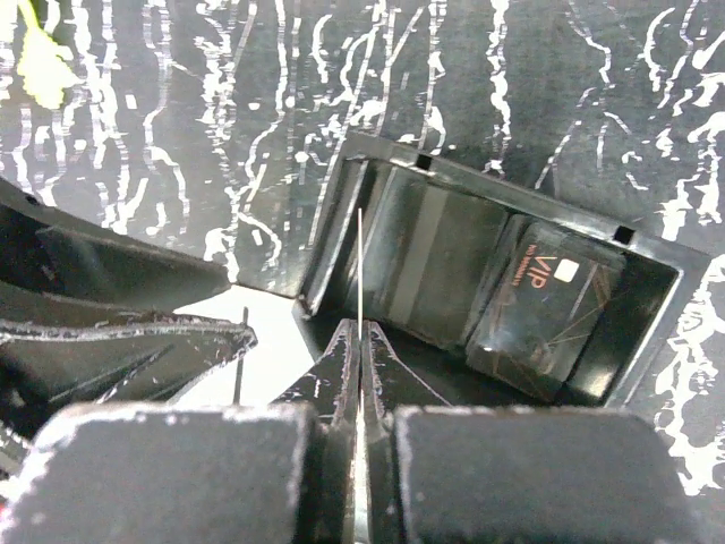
Question: Which way should the gripper move sideways to bump into the dark grey VIP card seen at (552, 295), right or left, from the camera's view?
Answer: right

Question: Rotating the image by a half turn, which half holds the dark grey VIP card seen at (552, 295), left or right?
Answer: left

